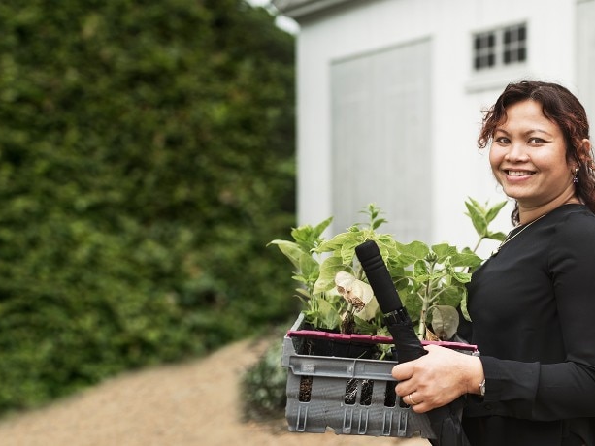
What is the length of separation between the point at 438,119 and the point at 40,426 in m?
4.27

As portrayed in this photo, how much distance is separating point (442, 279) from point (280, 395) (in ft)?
10.9

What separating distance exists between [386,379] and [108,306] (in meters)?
4.83

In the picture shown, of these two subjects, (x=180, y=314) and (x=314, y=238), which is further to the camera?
(x=180, y=314)

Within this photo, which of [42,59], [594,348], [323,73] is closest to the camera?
[594,348]

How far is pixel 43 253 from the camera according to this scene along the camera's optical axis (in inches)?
222

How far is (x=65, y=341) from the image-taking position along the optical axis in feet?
18.9

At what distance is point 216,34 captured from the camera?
6799 mm

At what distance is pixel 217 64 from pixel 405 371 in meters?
5.60

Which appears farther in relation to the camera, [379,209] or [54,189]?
[54,189]

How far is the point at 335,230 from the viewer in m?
7.97

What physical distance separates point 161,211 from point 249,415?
221 centimetres

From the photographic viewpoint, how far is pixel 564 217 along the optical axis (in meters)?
1.61

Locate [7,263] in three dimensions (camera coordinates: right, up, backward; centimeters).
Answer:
(-218, -30, -549)

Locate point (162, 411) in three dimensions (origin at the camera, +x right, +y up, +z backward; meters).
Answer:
(-0.97, -1.36, -5.34)

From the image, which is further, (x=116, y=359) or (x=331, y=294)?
(x=116, y=359)

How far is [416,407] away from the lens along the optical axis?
147cm

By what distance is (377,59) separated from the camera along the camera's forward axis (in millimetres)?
7464

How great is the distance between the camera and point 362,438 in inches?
186

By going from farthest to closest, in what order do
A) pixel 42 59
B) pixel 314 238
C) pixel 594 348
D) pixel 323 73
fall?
pixel 323 73, pixel 42 59, pixel 314 238, pixel 594 348

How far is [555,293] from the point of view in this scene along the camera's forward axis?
1547mm

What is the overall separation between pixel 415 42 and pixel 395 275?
5736 millimetres

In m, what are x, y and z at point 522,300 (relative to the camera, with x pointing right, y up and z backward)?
(0.47, -0.16, -1.59)
